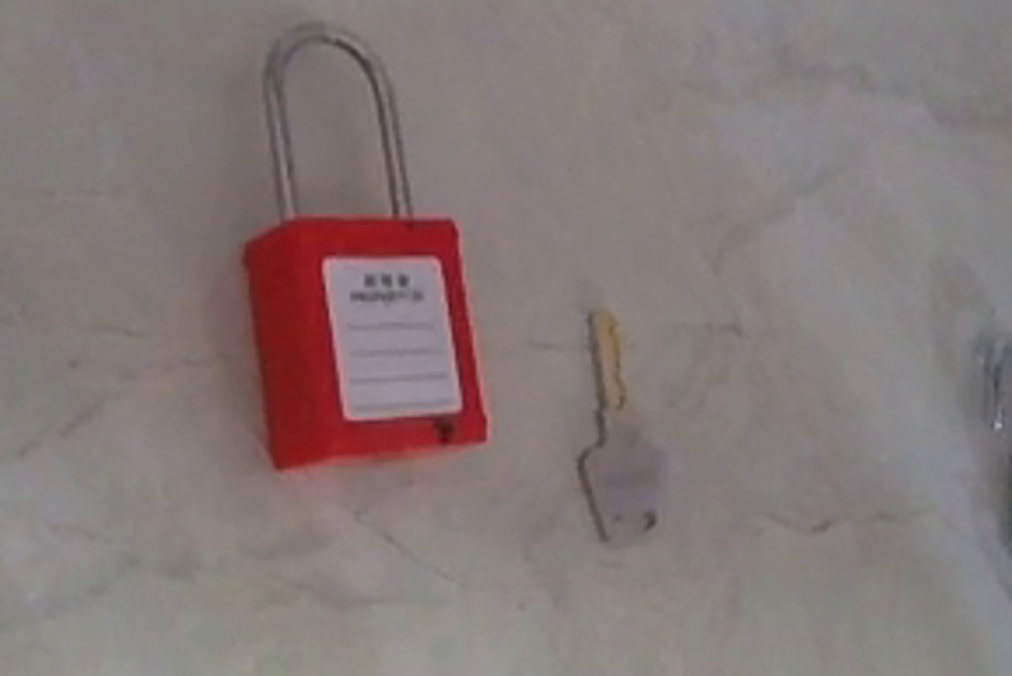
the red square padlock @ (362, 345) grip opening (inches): 1.6
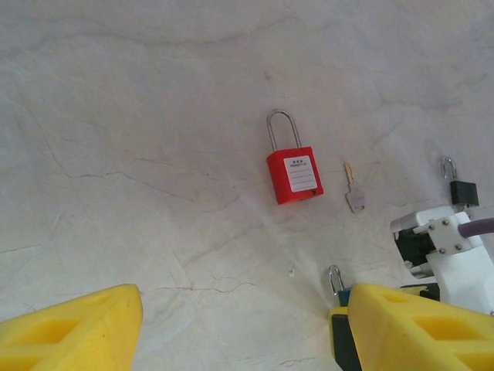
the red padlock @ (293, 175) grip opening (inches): 1.6
